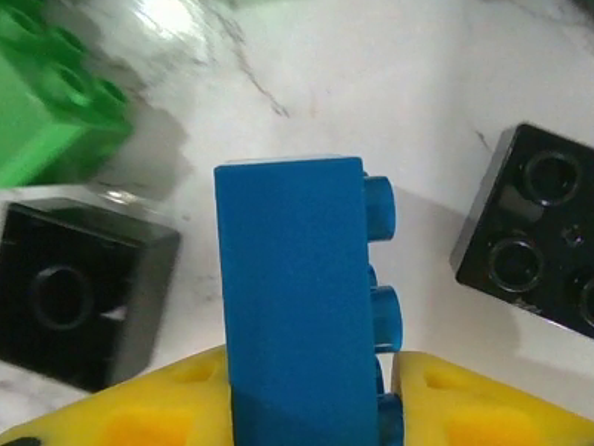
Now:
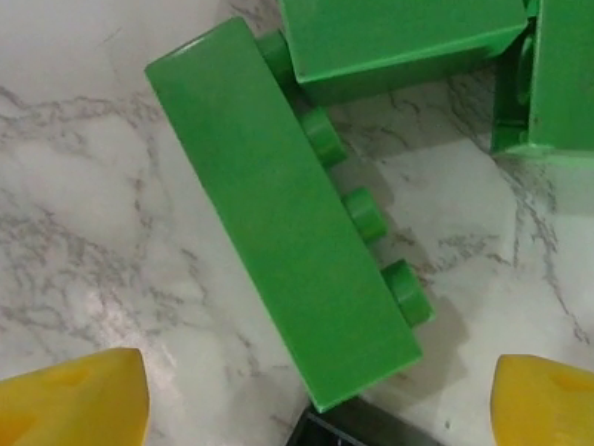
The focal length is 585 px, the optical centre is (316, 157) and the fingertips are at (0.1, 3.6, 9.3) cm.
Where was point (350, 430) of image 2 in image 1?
[48, 214]
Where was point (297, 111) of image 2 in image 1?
out of view
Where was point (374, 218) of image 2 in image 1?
[15, 28]
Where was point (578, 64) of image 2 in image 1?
out of view
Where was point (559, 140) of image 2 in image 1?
out of view
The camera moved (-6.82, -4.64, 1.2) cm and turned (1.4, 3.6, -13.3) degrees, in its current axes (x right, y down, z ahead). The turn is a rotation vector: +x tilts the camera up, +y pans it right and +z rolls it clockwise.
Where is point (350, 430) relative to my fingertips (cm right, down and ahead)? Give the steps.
Same point in image 1: (48, 214)
Lens distortion: small
Corrected for the turn = (48, 214) rotated by (-1.4, -3.6, 13.3) degrees = (-6, 161)
Disparity in x = -6 - 350 = -356 px
Pixels from centre = -6 - 316 = -322 px
Depth = (focal length * move right - pixels from centre * move ahead) / disparity = (585 * (-6.82) - (-322) * 1.2) / (-356) = (-3989.7 - (-386.4)) / (-356) = -3603.3 / (-356) = 10.1 cm
Right of the camera = (x - centre x) * depth / focal length = (350 - 316) * 10.1 / 585 = 0.6 cm
Down from the camera = (y - centre y) * depth / focal length = (430 - 157) * 10.1 / 585 = 4.7 cm
From the fingertips = (right, down, depth) - fingertips = (0.6, 4.7, 10.1) - (0.1, 3.6, 9.3) = (0.5, 1.1, 0.8) cm
Between the fingers? maybe
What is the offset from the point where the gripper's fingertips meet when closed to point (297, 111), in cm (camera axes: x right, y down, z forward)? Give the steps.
Same point in image 1: out of view, so can't triangulate
Depth: about 10.1 cm
Right of the camera = (x - centre x) * depth / focal length = (297 - 316) * 10.1 / 585 = -0.3 cm
Down from the camera = (y - centre y) * depth / focal length = (111 - 157) * 10.1 / 585 = -0.8 cm
From the fingertips = (right, down, depth) - fingertips = (-0.3, -0.8, 10.1) - (0.1, 3.6, 9.3) = (-0.4, -4.4, 0.8) cm
Between the fingers? no
